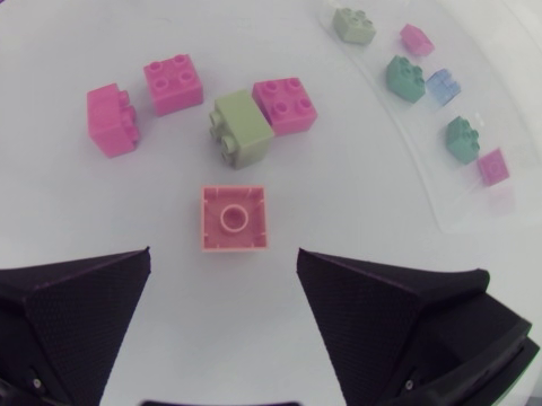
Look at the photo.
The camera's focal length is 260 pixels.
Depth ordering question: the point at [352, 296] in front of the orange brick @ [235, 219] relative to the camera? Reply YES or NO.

YES

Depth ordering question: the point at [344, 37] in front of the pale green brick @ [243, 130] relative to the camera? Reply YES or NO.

NO

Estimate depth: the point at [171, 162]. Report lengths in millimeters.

About 141 mm.

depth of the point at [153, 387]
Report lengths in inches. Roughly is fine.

I'd say 4 in.

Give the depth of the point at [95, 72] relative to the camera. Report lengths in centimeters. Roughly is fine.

14 cm.

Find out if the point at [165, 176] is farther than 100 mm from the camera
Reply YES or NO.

YES

